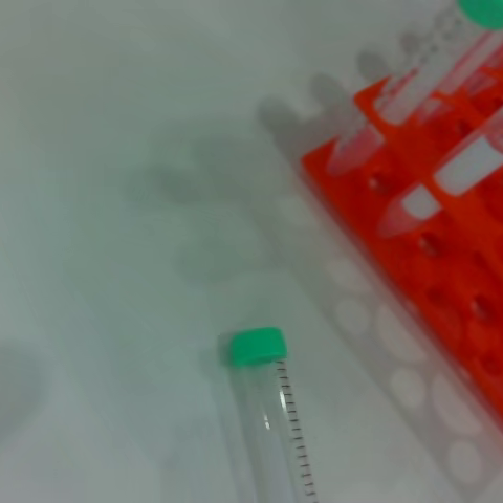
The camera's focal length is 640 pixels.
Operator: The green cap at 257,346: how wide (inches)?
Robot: It measures about 0.5 in.
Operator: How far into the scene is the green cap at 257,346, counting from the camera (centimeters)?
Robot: Looks like 23.2 cm.
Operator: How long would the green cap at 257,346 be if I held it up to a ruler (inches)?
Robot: 0.8 in or so.
